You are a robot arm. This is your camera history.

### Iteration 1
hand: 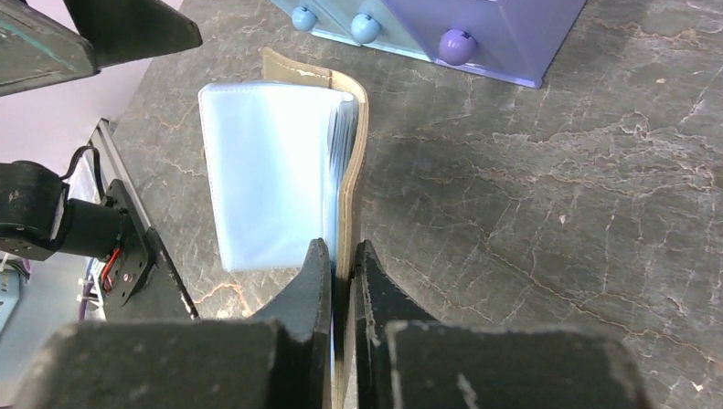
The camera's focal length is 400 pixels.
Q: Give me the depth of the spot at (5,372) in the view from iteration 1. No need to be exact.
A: 601 millimeters.
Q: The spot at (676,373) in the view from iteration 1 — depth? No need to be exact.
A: 152 millimeters.

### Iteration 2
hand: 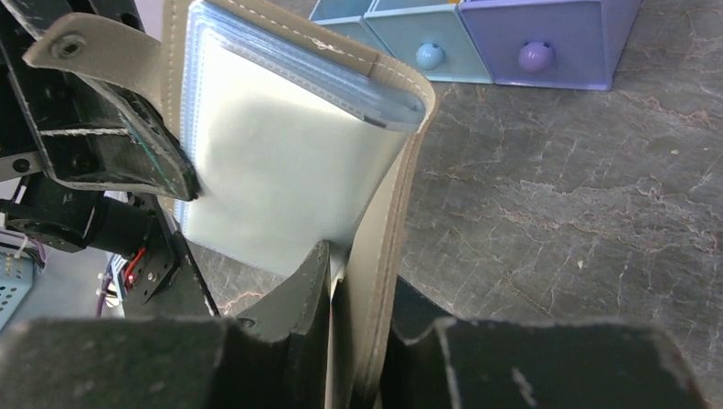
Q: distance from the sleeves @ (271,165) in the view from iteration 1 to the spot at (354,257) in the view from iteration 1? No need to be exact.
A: 75 millimeters.
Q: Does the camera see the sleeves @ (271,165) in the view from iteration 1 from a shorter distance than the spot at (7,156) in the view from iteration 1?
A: Yes.
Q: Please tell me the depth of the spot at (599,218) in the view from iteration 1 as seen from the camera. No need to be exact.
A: 181 millimeters.
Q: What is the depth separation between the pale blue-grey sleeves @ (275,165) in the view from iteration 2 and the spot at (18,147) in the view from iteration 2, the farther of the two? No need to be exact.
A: 42 millimeters.
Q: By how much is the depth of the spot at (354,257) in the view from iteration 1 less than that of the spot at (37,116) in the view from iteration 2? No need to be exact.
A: 33 millimeters.
